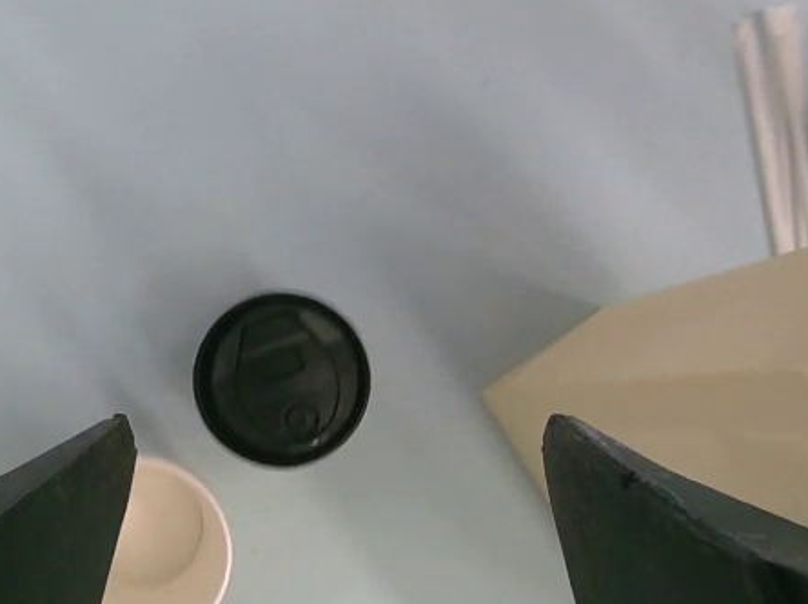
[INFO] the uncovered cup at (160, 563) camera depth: 372 millimetres.
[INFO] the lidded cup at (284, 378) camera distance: 346 millimetres.
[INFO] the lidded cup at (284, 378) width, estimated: 87 millimetres.
